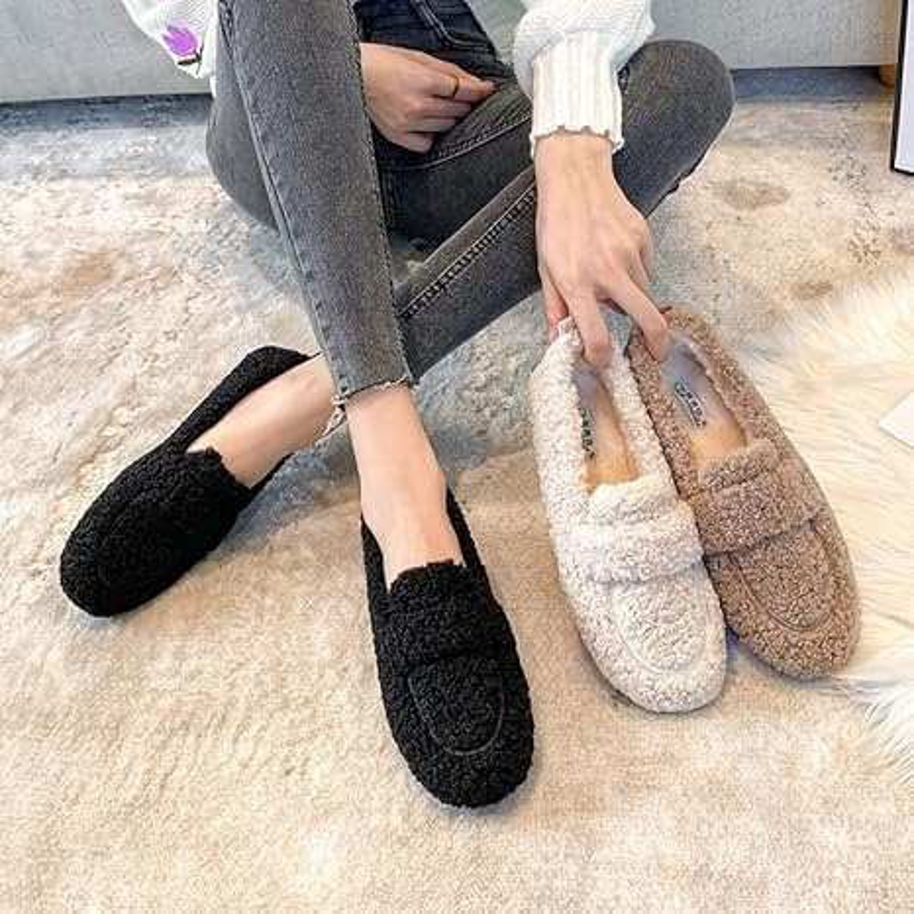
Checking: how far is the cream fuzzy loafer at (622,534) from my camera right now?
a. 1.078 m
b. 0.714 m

a.

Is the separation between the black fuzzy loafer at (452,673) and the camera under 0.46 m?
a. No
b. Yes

a.

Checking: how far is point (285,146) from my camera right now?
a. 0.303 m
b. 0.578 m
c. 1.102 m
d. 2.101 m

c.

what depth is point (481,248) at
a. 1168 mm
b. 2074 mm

a.

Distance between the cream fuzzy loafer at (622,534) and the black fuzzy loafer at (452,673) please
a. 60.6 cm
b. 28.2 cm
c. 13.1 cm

c.

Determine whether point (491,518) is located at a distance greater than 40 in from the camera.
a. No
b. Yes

b.

